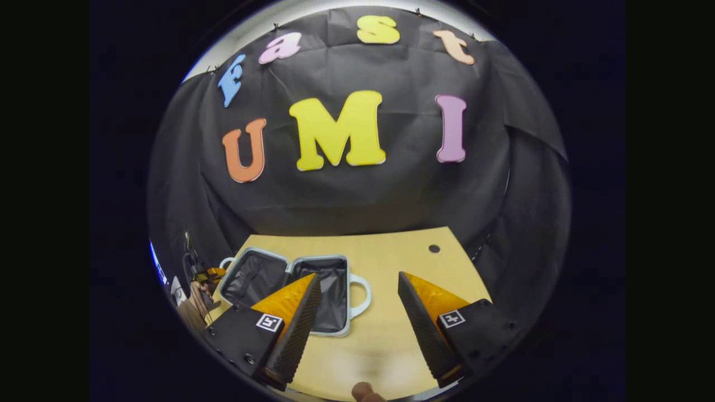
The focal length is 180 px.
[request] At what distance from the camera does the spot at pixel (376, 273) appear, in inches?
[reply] 27.0 in.
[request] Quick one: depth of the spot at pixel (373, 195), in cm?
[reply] 80.2 cm, roughly.
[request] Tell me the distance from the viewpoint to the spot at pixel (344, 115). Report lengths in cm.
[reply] I'd say 61.9 cm.
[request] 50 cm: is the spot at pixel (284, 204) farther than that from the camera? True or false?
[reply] True.
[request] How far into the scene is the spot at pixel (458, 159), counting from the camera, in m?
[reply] Maybe 0.689 m.
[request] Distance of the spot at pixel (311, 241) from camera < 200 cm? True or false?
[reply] True.
